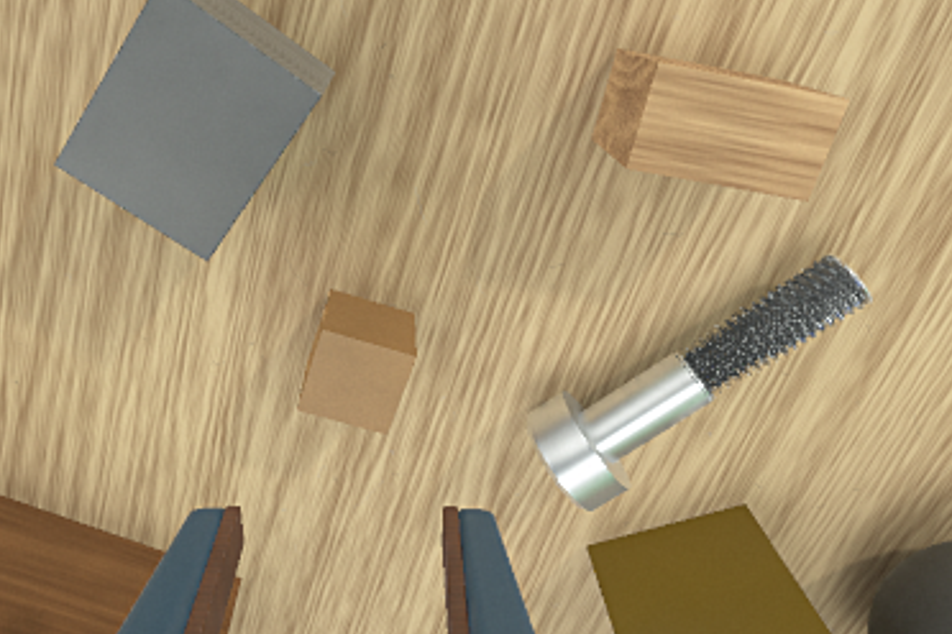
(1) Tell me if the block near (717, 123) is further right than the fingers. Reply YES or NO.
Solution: YES
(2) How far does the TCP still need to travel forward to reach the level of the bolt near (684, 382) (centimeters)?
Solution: 7.2 centimeters
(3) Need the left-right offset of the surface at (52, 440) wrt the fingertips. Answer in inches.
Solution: left by 3.8 inches
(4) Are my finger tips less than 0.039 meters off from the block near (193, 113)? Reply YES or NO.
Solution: NO
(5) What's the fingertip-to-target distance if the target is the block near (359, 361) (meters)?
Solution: 0.069 meters
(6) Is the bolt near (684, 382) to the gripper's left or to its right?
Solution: right
